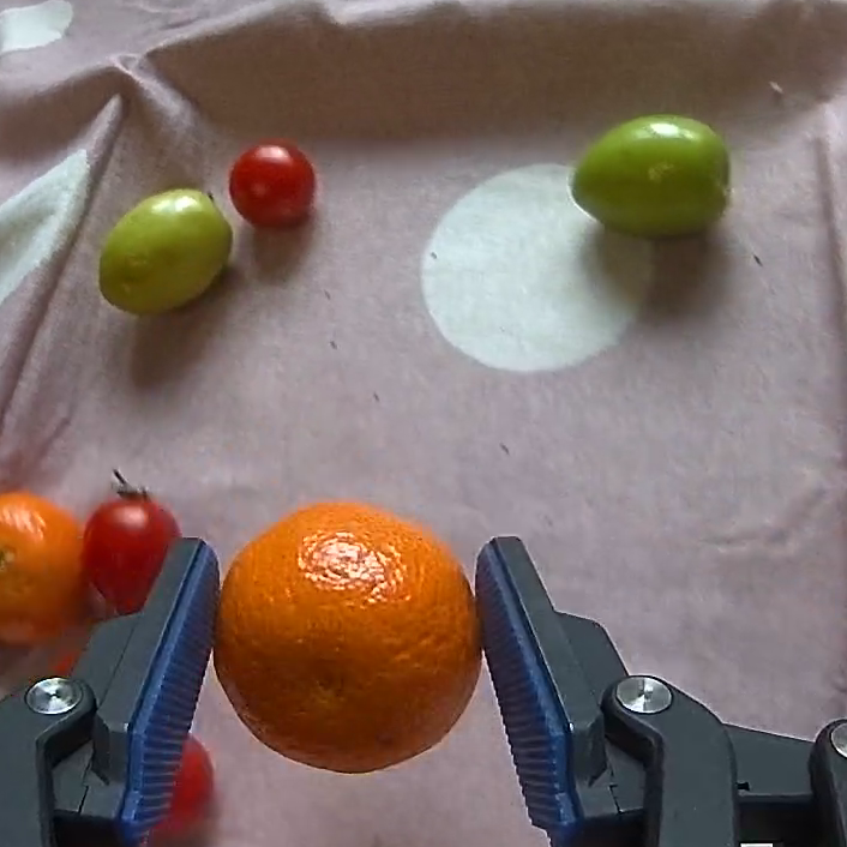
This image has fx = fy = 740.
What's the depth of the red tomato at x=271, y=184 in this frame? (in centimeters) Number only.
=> 23.1
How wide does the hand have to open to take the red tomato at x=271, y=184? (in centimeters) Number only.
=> 2.8
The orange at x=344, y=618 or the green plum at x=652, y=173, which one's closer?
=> orange
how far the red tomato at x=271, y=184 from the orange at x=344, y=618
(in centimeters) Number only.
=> 16.3
